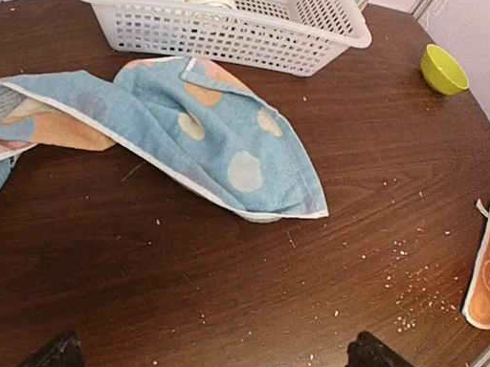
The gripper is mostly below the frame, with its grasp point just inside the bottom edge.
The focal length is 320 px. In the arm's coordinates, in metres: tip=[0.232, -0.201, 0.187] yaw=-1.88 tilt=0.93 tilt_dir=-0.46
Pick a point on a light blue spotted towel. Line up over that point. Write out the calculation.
Light blue spotted towel: at (180, 112)
Spot straight below the gripper: (172, 348)
Error right in the picture ≈ -0.008 m (measured in the arm's xy plane; from this camera angle, the point appears right of the landing spot)
Error up in the picture ≈ 0.225 m
Picture right, in the arm's axes = (cos(yaw), sin(yaw)) = (cos(-1.88), sin(-1.88)) = (-0.304, -0.953)
Picture up, in the arm's axes = (-sin(yaw), cos(yaw)) = (0.953, -0.304)
Move = error right × picture right + error up × picture up = -0.008 × (-0.304, -0.953) + 0.225 × (0.953, -0.304) = (0.217, -0.061) m
New position = tip + move = (0.232, -0.201) + (0.217, -0.061) = (0.449, -0.262) m
Length of the move = √(0.217² + (-0.061)²) = 0.225 m
Lined up before the move (within 0.02 m)? 0.225 ≥ 0.02, so no
